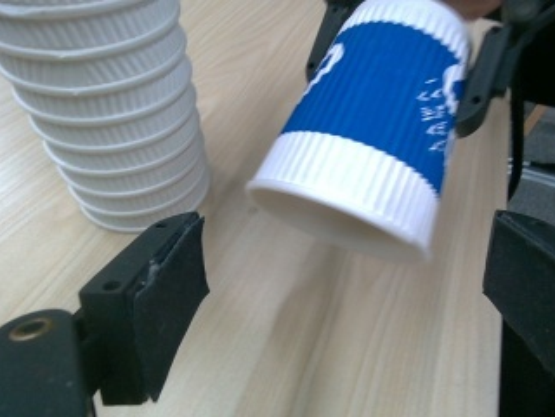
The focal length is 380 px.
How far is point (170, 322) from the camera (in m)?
0.078
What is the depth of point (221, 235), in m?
0.218
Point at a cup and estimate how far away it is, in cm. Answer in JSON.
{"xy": [347, 179], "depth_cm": 11.6}
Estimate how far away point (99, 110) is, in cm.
15.5
